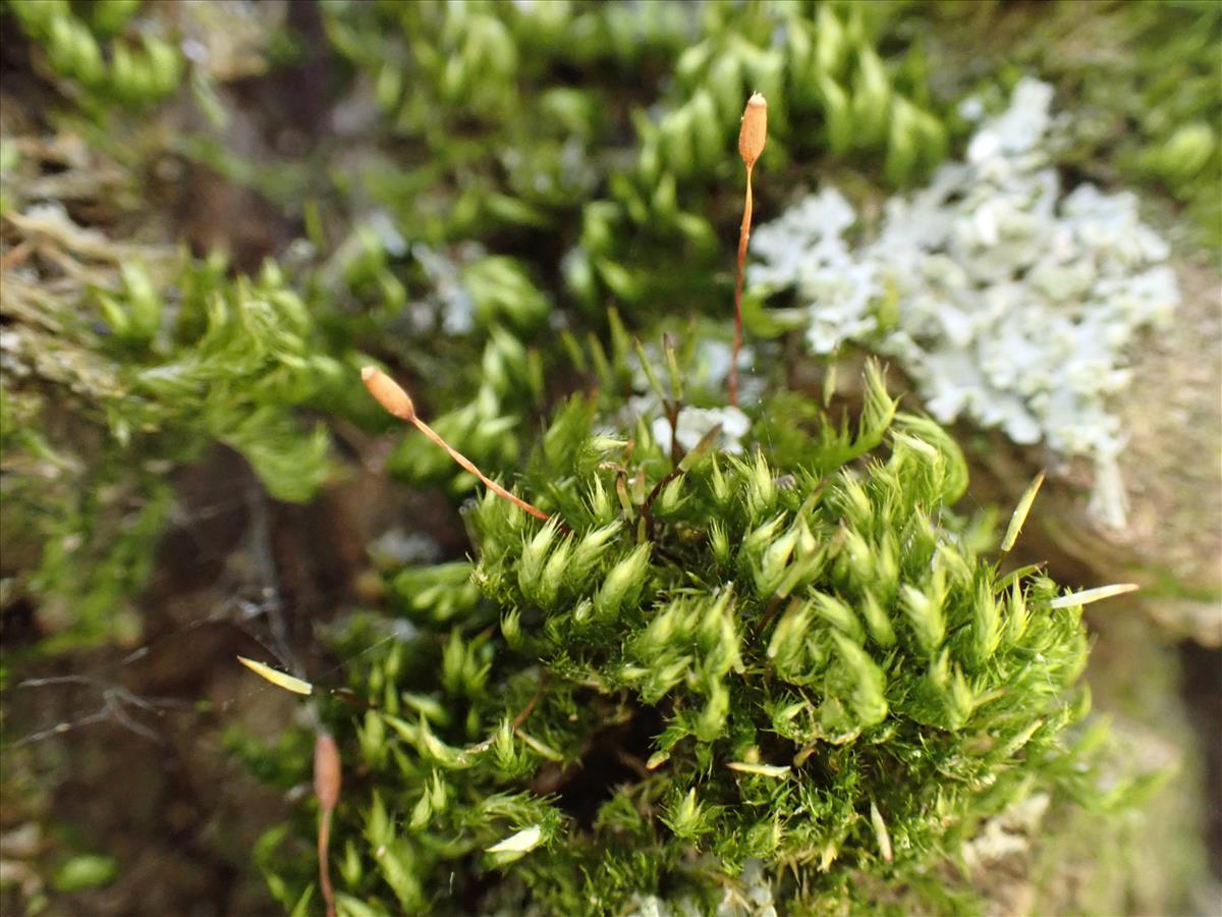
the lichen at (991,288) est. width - 0.012 metres
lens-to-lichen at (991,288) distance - 0.039 metres
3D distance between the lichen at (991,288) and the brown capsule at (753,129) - 0.014 metres
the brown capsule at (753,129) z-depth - 0.030 metres
